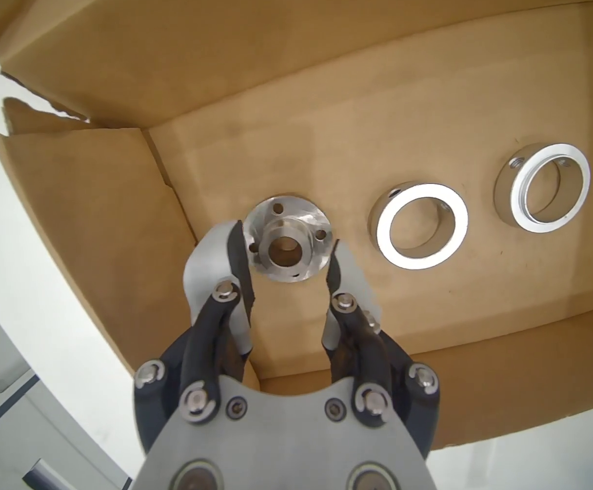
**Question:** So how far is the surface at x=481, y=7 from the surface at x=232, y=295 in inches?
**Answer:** 6.7 inches.

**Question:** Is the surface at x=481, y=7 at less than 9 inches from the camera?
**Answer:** Yes.

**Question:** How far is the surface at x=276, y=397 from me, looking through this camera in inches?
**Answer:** 2.4 inches.

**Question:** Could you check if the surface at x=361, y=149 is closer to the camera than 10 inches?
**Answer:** Yes.

